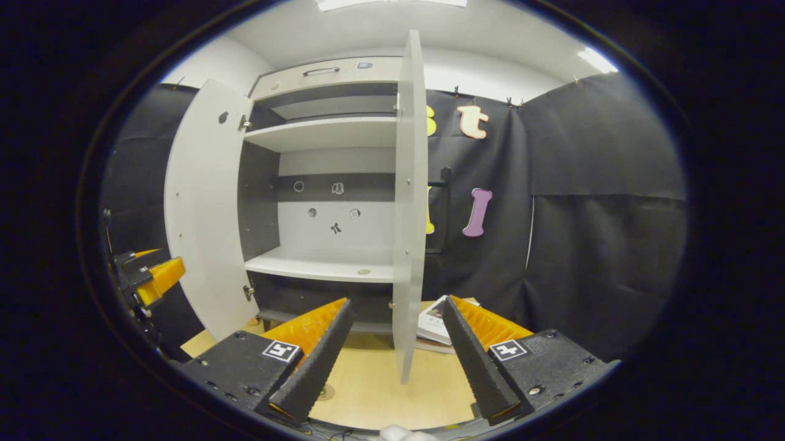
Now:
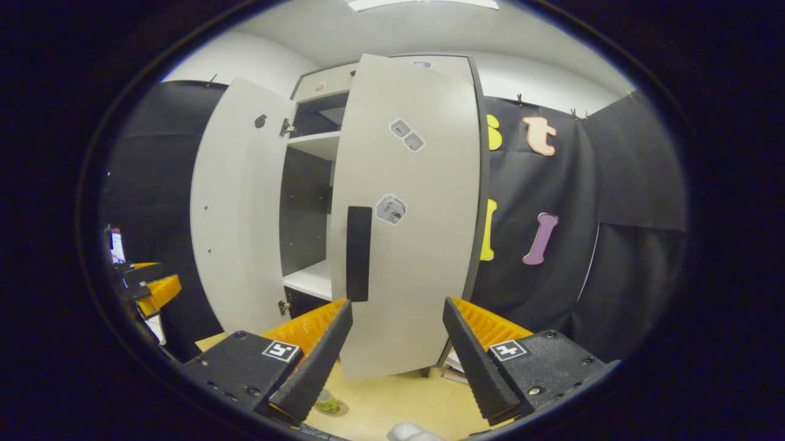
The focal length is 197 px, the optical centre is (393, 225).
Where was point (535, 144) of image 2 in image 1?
[467, 130]
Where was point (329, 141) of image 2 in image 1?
[277, 134]
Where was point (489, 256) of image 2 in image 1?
[431, 229]
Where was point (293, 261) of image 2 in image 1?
[252, 247]
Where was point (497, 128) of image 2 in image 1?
[432, 117]
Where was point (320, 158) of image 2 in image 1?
[270, 150]
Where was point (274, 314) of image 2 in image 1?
[241, 299]
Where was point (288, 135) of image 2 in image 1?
[245, 129]
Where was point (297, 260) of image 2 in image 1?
[255, 246]
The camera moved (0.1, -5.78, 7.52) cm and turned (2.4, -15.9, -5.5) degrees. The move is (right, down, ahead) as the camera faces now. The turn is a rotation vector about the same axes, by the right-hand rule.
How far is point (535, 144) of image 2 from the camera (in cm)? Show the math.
Same point in image 1: (467, 130)
Lens distortion: too large to triangulate
Estimated depth ≈ 69.6 cm
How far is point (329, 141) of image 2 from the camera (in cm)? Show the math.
Same point in image 1: (277, 134)
Lens distortion: too large to triangulate
Estimated depth ≈ 44.0 cm
